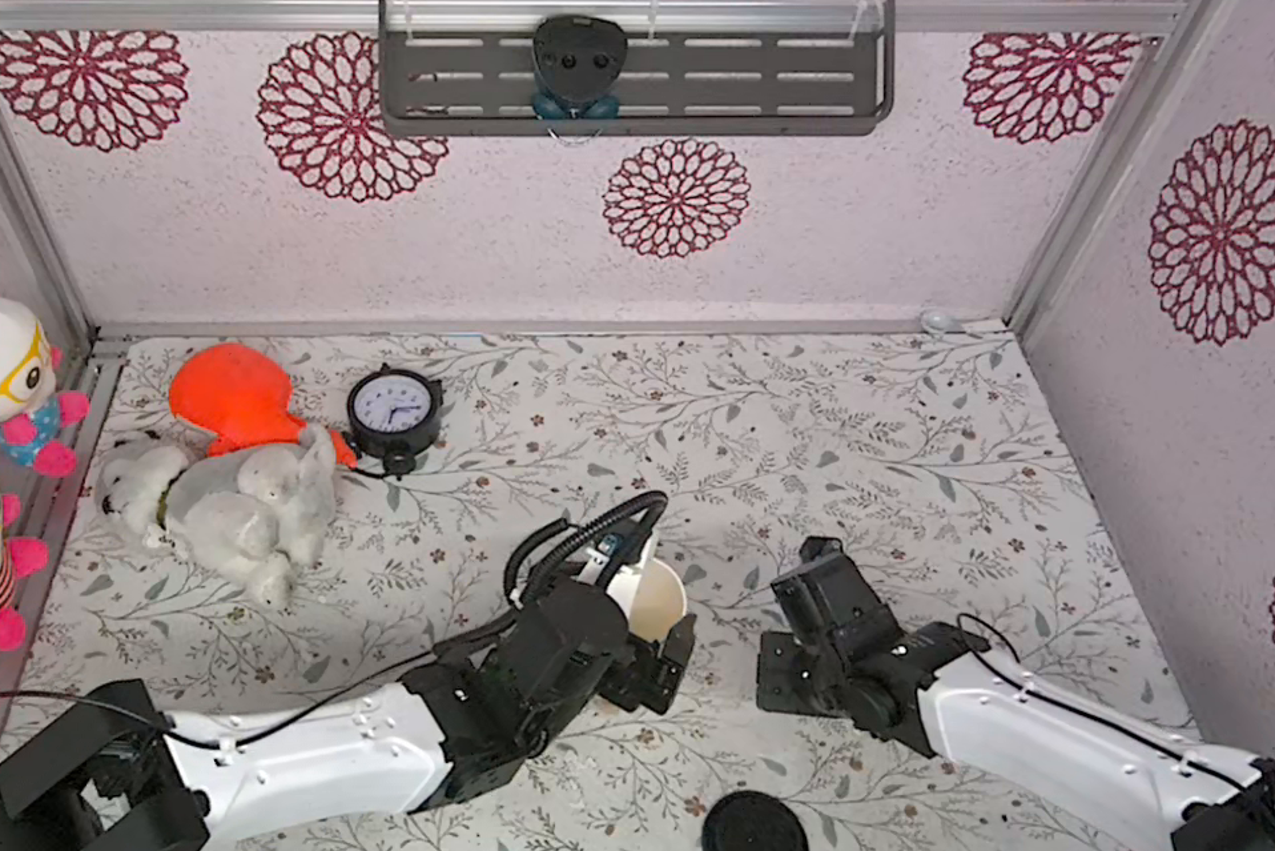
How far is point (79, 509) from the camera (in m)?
1.075
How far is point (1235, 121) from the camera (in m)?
0.920
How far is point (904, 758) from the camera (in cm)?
89.7
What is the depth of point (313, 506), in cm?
98.6
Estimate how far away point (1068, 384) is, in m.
1.195
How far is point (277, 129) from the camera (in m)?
1.067
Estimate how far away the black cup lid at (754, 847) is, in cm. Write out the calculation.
Edge pixels: (699, 847), (809, 847)
True span ≈ 9.3 cm
Span in the image = 809 − 699 = 110 px
Focal length ≈ 990 px
Distance from the camera = focal length × true span ÷ span in the image = 990 × 9.3 ÷ 110 = 83.7 cm
